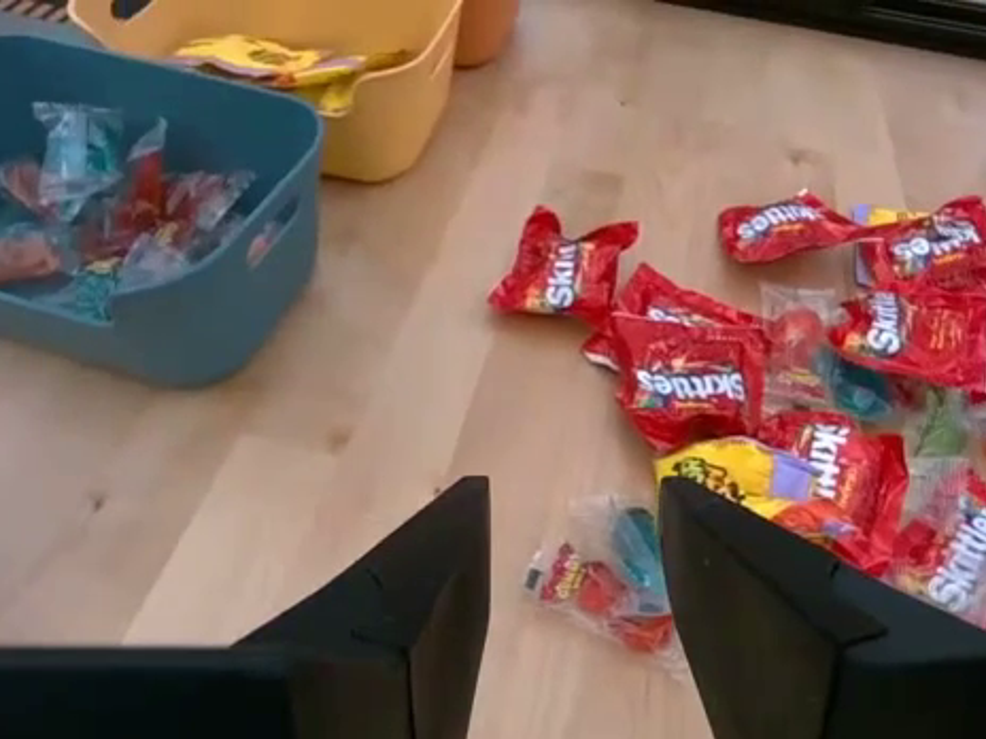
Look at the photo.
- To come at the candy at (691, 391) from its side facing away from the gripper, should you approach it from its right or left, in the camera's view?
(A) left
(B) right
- B
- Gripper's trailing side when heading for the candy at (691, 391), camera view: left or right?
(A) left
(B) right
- A
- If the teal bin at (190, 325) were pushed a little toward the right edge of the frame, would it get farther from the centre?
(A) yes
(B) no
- B
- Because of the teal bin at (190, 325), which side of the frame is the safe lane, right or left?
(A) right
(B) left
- A
